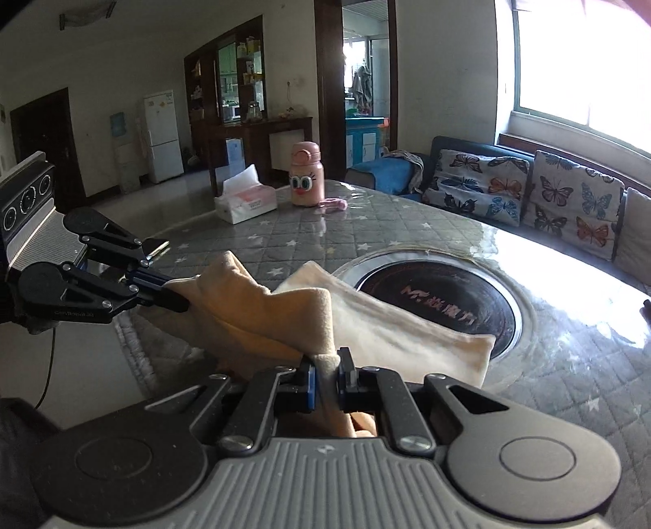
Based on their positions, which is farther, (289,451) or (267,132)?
(267,132)

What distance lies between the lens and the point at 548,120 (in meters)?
1.668

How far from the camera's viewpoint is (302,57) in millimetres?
2347

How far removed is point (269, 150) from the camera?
10.242ft

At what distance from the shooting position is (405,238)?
22.14 inches

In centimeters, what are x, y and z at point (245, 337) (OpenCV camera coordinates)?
(-5.1, 3.5, 18.4)

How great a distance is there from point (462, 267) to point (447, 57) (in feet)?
6.474

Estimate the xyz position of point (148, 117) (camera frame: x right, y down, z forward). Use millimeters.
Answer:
(-2640, -2446, 3420)

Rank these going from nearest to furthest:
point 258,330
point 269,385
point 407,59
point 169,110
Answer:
point 269,385 → point 258,330 → point 407,59 → point 169,110

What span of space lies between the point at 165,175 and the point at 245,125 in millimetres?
2376

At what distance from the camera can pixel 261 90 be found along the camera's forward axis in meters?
3.113

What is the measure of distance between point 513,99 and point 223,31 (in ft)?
13.089

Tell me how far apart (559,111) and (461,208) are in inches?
61.55

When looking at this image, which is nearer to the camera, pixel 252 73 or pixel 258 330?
pixel 258 330

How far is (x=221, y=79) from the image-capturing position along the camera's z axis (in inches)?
149.64

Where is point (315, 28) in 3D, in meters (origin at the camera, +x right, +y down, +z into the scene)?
(-0.099, -2.361, 2.070)

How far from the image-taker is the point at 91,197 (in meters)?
3.668

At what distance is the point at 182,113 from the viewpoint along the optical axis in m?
4.117

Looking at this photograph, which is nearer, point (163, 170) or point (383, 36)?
point (383, 36)

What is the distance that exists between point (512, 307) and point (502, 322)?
0.141 ft

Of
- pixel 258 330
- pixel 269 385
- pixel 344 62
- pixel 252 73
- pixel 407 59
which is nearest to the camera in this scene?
pixel 269 385

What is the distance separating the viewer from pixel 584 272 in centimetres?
44.8

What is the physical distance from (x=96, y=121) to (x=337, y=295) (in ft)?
17.133
